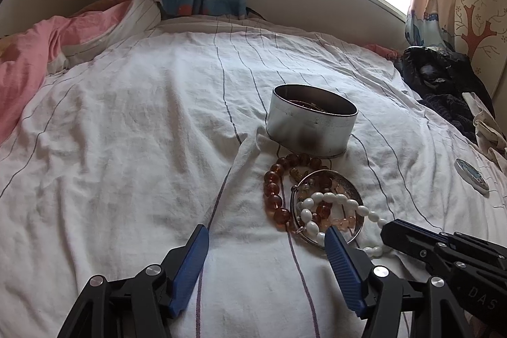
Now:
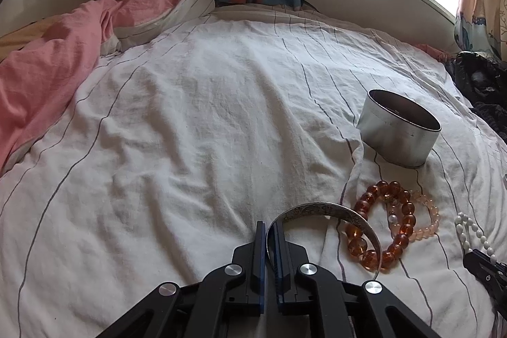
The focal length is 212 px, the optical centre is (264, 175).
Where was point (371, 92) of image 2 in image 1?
[279, 88]
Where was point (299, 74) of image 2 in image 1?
[217, 80]
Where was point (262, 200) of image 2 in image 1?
[139, 193]
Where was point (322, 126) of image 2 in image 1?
[216, 124]
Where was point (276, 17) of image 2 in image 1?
[218, 27]
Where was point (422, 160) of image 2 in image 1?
[338, 149]
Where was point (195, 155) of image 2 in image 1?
[98, 158]
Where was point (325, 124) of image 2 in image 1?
[220, 122]
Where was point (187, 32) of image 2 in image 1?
[130, 47]
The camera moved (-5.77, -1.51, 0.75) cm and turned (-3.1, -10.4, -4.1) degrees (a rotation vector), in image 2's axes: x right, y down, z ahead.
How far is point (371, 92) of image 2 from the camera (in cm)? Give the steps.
In image 1: (279, 88)
Lens distortion: too large to triangulate
Depth by eye ~ 21.7 cm
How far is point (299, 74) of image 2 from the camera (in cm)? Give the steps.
In image 1: (217, 80)
Lens distortion: too large to triangulate
Depth by eye ~ 28.3 cm
